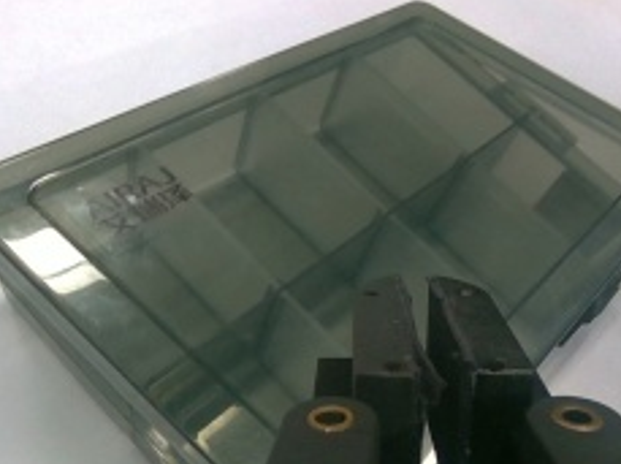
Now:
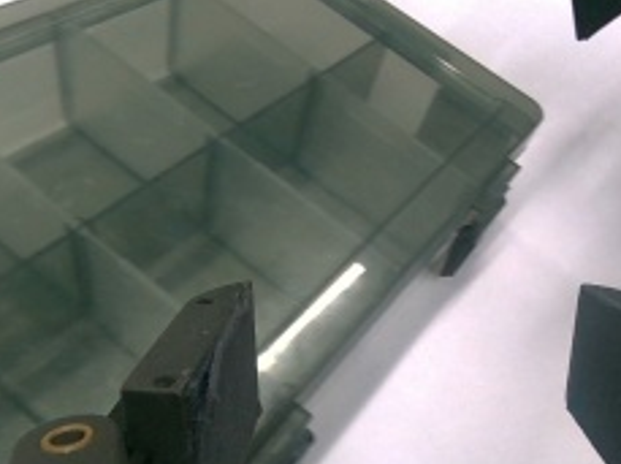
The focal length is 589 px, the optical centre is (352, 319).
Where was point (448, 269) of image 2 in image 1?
[557, 340]
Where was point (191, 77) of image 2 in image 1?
[339, 135]
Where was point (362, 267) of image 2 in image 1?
hidden
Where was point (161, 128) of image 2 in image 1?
[333, 195]
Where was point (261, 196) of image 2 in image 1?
[416, 267]
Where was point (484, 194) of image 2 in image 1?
[605, 282]
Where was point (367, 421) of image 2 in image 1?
out of view
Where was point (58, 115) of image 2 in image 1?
[231, 165]
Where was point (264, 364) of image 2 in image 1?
hidden
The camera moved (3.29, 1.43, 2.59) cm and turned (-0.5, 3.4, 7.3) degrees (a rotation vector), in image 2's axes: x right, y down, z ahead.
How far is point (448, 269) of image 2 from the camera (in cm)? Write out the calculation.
Match in image 1: (557, 340)
Lens distortion: small
Corrected for the turn = (557, 340) rotated by (0.5, -3.4, -7.3) degrees = (519, 311)
Shift in x = 519 - 448 = 71 px
Pixels from centre = 519 - 352 = 167 px
Depth = (focal length × move right - pixels from centre × move ahead) / shift = (589 × 3.29 - 167 × 2.59) / 71 = (1937.81 - 432.53) / 71 = 1505.28 / 71 = 21.2 cm
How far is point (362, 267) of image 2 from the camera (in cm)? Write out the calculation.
Match in image 1: hidden, so can't triangulate
Depth by eye ≈ 15.3 cm
